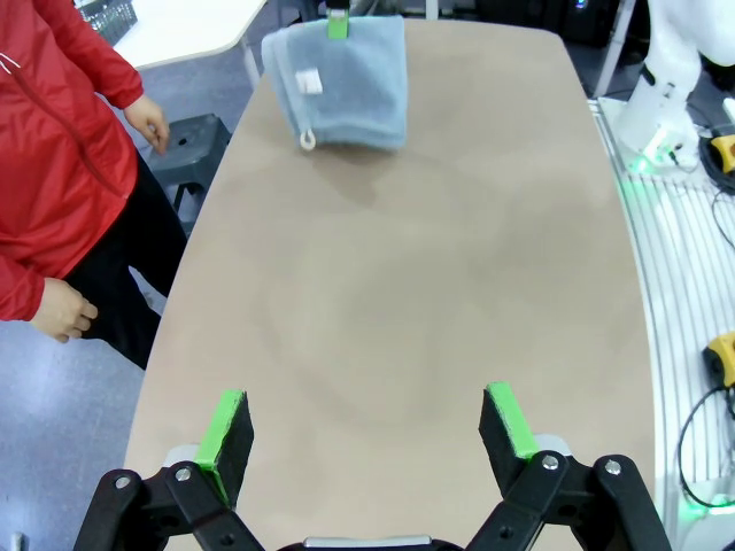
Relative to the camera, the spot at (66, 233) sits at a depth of 560 millimetres.
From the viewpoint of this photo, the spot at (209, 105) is 2114 millimetres away.
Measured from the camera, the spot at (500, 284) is 469 millimetres away.
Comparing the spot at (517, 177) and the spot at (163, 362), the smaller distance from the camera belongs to the spot at (163, 362).
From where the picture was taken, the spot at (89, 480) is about 1215 millimetres away.
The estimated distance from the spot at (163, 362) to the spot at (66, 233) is 324 millimetres.
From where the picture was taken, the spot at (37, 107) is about 443 millimetres away.
